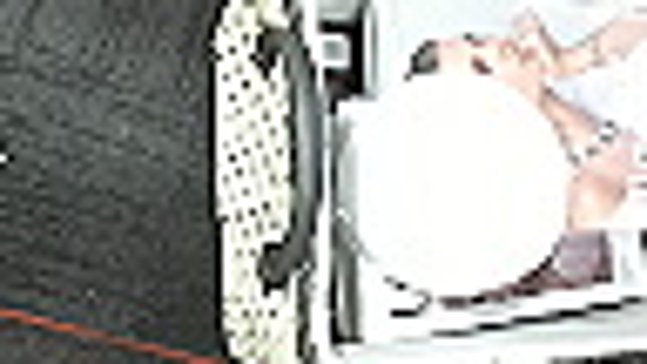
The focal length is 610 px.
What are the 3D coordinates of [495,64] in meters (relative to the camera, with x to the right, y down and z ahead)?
(0.118, -0.080, 0.434)

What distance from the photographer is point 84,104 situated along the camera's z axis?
0.456 meters

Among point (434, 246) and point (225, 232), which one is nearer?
point (434, 246)

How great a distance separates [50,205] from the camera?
0.433 m

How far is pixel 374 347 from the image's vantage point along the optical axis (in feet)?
1.293

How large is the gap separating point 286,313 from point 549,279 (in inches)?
9.62

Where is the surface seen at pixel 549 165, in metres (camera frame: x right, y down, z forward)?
(0.134, -0.009, 0.371)

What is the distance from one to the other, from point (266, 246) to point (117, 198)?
0.151 m

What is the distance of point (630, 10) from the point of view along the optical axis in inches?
19.63

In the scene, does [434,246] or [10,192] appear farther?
[10,192]

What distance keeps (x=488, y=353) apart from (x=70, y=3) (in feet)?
1.284

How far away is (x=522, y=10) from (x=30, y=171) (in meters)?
0.374

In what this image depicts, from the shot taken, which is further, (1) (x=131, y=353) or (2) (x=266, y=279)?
(1) (x=131, y=353)

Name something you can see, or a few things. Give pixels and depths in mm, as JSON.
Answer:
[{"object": "basket", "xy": [488, 165], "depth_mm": 350}]

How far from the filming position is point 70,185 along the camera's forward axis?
0.442 m

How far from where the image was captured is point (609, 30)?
486 mm

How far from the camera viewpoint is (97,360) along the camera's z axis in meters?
0.429

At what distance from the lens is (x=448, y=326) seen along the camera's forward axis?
438 mm
